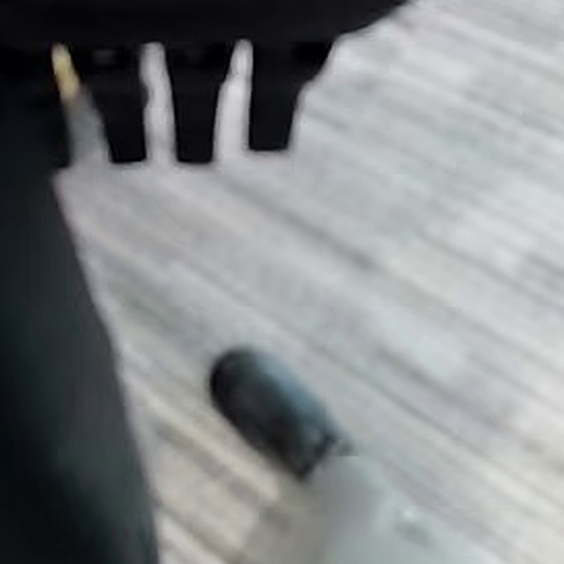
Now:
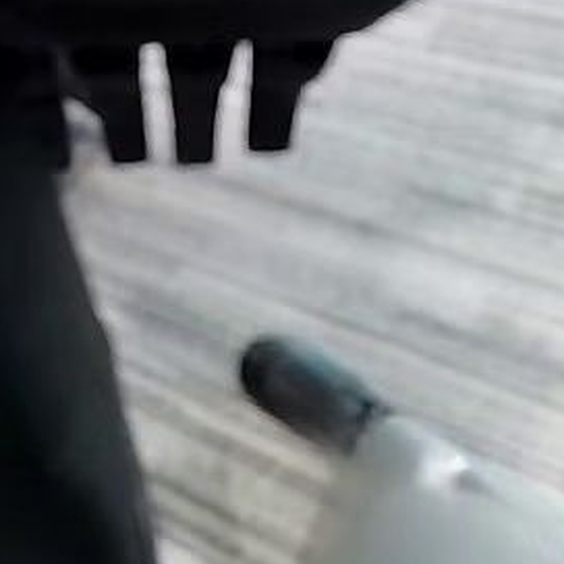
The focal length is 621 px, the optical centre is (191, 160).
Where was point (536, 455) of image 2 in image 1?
[480, 516]
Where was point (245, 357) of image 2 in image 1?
[218, 365]
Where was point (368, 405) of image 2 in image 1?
[329, 438]
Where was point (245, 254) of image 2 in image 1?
[238, 260]
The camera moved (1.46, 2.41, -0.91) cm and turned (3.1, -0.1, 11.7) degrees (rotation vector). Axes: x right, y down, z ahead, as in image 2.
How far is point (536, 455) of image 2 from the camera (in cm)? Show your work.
Match in image 1: (480, 516)
Lens distortion: small
With the camera's turn undone = (480, 516) rotated by (-3.1, 0.1, -11.7) degrees = (562, 493)
Parallax in y = 493 - 455 = 38 px
Pixels from centre = 493 - 160 = 333 px
Depth = (focal length × move down - pixels from centre × move ahead) / parallax = (621 × 2.41 - 333 × (-0.91)) / 38 = (1496.61 - (-303.03)) / 38 = 1799.64 / 38 = 47.4 cm
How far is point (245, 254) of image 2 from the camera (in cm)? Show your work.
Match in image 1: (238, 260)
Lens distortion: small
With the camera's turn undone = (238, 260) rotated by (-3.1, 0.1, -11.7) degrees = (262, 283)
Parallax in y = 283 - 254 = 29 px
Pixels from centre = 283 - 160 = 123 px
Depth = (focal length × move down - pixels from centre × move ahead) / parallax = (621 × 2.41 - 123 × (-0.91)) / 29 = (1496.61 - (-111.93)) / 29 = 1608.54 / 29 = 55.5 cm
